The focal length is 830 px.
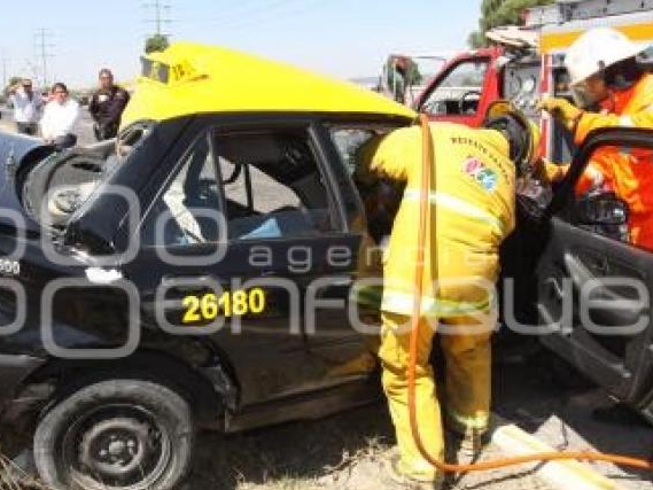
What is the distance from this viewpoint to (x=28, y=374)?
295 cm

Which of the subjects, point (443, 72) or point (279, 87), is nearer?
point (279, 87)

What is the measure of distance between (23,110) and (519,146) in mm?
11020

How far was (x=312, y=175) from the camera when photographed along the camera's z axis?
3456 millimetres

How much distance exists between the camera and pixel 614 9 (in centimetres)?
589

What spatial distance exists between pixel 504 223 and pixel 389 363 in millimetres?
775

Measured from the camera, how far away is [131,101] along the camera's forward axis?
148 inches

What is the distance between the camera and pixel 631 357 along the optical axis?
3.30m

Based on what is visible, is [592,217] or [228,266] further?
[592,217]

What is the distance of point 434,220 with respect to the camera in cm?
342

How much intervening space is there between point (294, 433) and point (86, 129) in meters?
22.1

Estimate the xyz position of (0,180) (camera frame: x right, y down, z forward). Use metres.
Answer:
(-1.33, -0.26, 3.30)

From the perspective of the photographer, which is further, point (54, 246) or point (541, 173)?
point (541, 173)

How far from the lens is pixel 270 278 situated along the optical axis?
3.25 meters

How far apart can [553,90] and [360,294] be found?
3.87 metres

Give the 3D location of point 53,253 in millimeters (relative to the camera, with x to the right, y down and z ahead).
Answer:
(-998, 29, 2968)

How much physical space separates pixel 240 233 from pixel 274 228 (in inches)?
6.1

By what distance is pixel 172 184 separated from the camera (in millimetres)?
3126

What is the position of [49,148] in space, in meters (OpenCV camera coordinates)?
(-1.39, -0.48, 4.09)

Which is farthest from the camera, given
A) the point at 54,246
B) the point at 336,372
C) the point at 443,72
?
the point at 443,72

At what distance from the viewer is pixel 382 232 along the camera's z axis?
3736mm

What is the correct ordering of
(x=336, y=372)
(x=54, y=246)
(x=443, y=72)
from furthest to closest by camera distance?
1. (x=443, y=72)
2. (x=336, y=372)
3. (x=54, y=246)

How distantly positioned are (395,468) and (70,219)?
1.76 m
